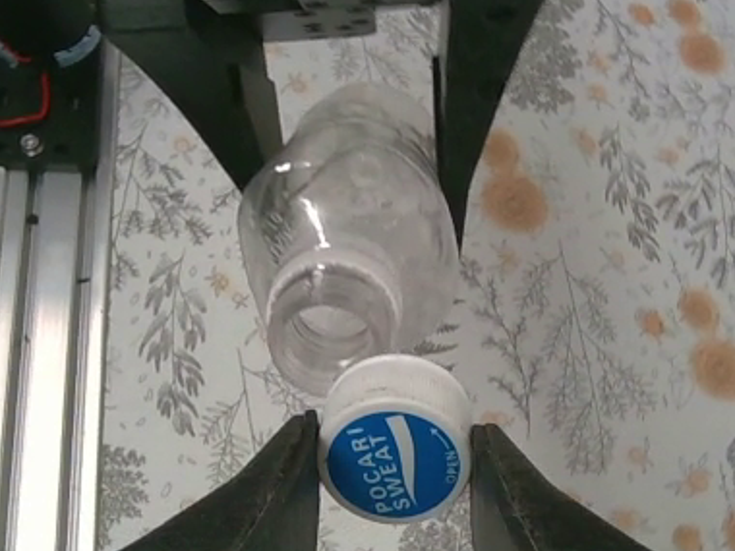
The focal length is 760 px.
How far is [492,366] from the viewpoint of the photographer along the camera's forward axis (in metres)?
0.46

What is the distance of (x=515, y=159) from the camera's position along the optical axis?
52.5cm

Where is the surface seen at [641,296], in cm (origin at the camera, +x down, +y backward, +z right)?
(1.4, -49.4, 18.1)

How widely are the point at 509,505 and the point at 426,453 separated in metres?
0.04

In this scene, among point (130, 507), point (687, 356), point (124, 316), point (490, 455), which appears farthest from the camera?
point (687, 356)

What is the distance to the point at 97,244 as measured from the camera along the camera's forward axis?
456 mm

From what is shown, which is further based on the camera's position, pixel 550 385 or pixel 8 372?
pixel 550 385

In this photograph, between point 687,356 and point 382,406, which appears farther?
point 687,356

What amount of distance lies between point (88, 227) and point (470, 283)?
233 mm

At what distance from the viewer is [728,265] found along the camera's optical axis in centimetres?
51.5

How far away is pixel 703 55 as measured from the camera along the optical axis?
0.59 m

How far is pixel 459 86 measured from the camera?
0.21 m

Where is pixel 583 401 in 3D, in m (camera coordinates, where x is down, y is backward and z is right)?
(0.077, -0.457, 0.133)

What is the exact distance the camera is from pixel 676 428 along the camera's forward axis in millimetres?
459

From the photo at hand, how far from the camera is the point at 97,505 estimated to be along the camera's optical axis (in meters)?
0.39

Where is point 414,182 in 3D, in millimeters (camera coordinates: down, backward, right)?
(-25, -209, 13)

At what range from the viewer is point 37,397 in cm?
41.3

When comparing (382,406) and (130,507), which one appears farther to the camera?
(130,507)

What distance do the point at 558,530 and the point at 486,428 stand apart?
54mm

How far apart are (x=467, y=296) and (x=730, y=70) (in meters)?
0.30

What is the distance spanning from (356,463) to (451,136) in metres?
0.12

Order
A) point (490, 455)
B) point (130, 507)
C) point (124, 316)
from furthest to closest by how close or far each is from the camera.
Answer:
1. point (124, 316)
2. point (130, 507)
3. point (490, 455)
